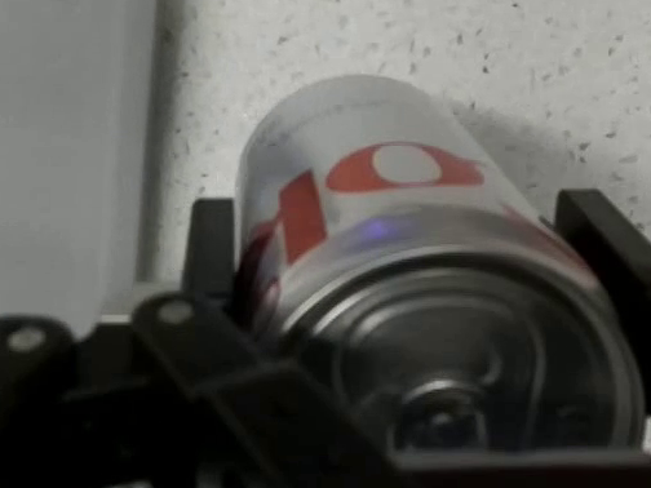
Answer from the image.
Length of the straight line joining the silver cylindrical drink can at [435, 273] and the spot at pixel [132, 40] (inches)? 5.5 in
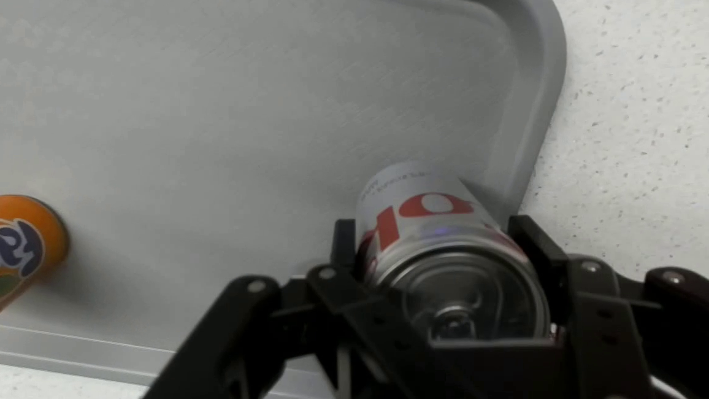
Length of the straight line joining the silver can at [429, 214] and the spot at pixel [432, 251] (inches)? 0.7 in
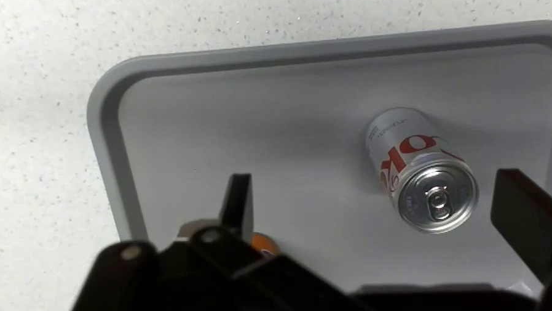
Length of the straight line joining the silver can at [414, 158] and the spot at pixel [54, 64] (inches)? 11.2 in
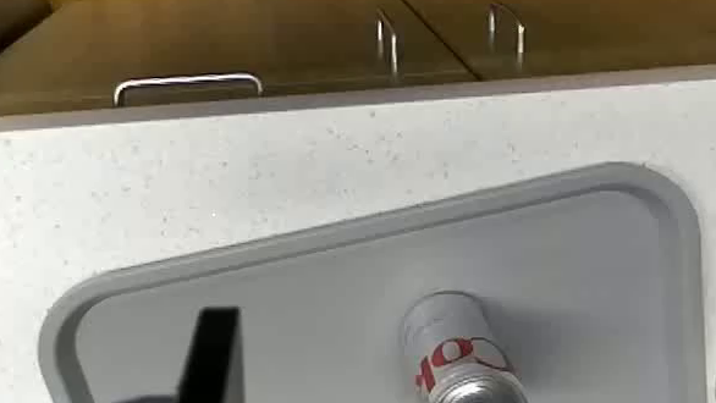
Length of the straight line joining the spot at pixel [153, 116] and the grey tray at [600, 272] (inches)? 11.6 in
